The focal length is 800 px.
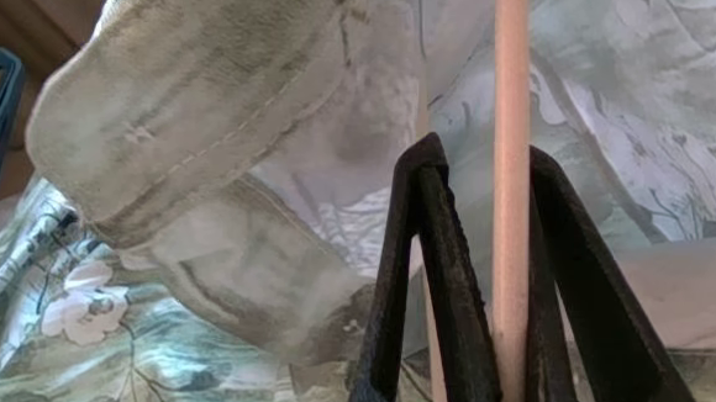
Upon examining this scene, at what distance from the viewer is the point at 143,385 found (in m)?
0.36

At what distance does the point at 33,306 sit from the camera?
1.359 feet

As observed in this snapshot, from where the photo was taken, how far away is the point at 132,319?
14.88 inches

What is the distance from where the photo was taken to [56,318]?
0.39 meters

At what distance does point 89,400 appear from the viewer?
372mm

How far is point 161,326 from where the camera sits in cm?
36.9

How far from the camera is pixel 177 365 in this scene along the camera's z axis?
350mm
